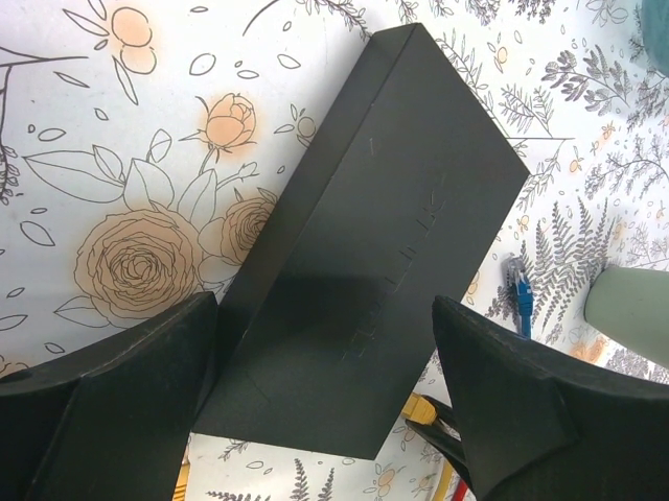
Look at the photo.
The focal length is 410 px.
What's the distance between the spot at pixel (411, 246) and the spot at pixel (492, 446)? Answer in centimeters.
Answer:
About 8.2 cm.
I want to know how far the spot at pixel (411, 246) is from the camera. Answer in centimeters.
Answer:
About 16.3 cm.
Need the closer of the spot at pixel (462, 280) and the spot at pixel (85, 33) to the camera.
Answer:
The spot at pixel (85, 33).
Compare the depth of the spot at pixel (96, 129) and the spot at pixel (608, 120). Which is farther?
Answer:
The spot at pixel (608, 120).
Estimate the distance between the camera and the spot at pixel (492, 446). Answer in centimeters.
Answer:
About 9.6 cm.
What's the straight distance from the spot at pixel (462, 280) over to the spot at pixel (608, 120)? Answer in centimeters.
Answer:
About 18.8 cm.
